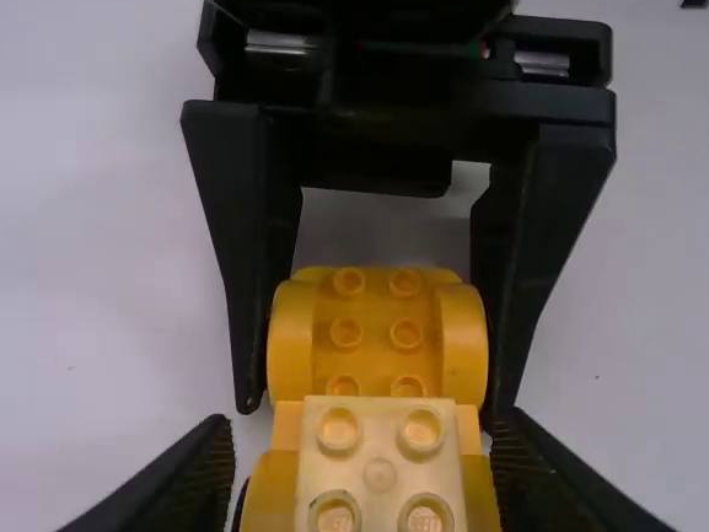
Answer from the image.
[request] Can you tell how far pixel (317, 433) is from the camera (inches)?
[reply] It's about 3.9 inches away.
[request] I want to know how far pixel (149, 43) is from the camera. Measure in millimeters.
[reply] The camera is 253 millimeters from pixel (149, 43).
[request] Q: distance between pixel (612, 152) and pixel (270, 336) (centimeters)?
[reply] I'd say 9.1 centimeters.
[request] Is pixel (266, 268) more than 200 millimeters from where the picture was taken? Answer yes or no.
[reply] No
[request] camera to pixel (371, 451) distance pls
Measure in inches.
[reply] Roughly 3.8 inches from the viewpoint.
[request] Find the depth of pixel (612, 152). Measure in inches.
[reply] About 4.1 inches.
